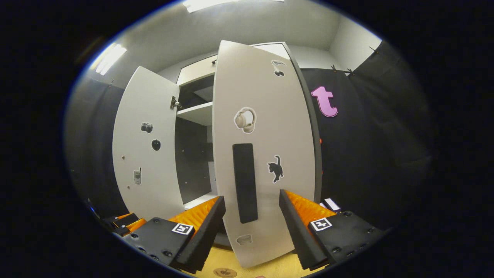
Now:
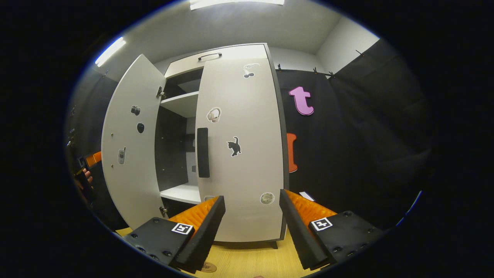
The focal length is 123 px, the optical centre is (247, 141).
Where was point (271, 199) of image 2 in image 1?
hidden
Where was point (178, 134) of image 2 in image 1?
[200, 144]
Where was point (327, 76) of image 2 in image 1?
[346, 73]
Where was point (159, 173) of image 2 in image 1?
[182, 187]
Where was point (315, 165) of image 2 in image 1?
[341, 170]
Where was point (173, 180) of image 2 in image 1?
[196, 191]
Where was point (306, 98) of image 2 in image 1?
[329, 98]
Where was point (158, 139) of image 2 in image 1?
[178, 152]
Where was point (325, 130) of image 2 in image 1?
[350, 133]
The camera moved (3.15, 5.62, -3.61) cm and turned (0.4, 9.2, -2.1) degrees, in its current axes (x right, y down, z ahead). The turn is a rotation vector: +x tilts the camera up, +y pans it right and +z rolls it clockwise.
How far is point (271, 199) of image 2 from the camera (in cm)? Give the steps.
Match in image 1: hidden, so can't triangulate
Depth by eye ~ 33.0 cm
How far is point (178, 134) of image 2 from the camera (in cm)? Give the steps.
Match in image 1: (200, 144)
Lens distortion: too large to triangulate
Depth by eye ~ 62.8 cm
